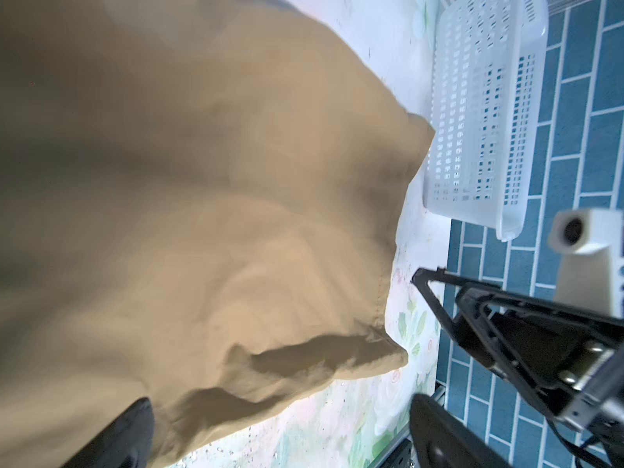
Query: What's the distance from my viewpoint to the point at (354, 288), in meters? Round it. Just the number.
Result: 0.30
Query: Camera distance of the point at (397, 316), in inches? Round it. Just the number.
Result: 17
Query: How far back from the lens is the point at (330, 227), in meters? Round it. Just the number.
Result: 0.26
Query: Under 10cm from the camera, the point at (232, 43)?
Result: no
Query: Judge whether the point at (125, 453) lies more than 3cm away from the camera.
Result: yes
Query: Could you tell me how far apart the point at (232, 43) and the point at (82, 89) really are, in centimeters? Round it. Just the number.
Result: 9
